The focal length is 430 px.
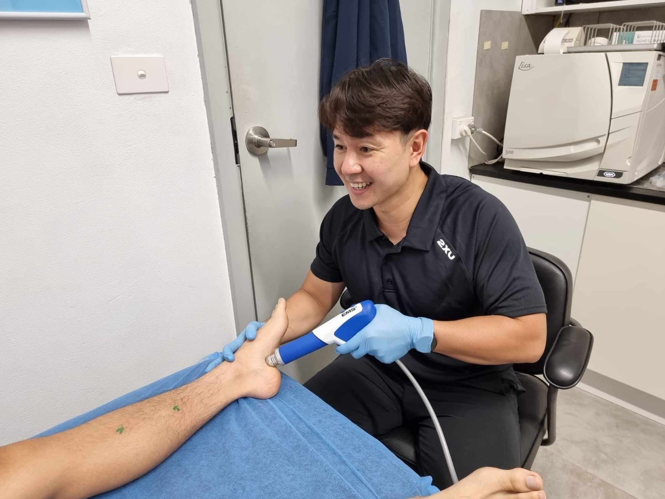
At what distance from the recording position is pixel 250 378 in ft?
3.05

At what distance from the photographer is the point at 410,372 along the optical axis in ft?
3.76

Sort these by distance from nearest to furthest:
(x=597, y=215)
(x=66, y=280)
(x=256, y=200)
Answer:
(x=66, y=280) → (x=256, y=200) → (x=597, y=215)

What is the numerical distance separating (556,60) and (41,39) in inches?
63.8

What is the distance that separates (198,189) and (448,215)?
0.66m

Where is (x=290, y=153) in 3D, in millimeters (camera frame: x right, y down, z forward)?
(-136, -308, 1391)

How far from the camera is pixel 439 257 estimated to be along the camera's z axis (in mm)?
1054

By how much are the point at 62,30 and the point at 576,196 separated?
1707mm

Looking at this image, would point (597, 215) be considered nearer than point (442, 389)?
No

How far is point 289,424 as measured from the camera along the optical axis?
2.71ft

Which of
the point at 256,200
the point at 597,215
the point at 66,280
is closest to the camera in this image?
the point at 66,280

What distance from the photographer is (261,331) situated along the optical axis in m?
1.05

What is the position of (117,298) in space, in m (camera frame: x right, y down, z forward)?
(-0.54, 0.12, 1.10)

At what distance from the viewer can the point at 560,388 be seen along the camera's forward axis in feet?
3.16

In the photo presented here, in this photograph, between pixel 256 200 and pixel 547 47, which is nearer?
pixel 256 200

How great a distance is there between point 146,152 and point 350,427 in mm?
781

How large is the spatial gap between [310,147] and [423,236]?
1.91 ft

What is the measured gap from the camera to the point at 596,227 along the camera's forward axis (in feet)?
5.38

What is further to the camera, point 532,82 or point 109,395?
point 532,82

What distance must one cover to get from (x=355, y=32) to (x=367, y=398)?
105 centimetres

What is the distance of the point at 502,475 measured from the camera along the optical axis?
0.72m

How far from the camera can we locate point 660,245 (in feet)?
4.88

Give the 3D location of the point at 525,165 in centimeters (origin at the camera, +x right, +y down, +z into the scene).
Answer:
(81, -35, 181)
